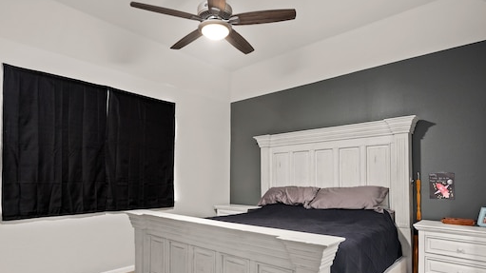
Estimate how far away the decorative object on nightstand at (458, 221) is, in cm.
264.5
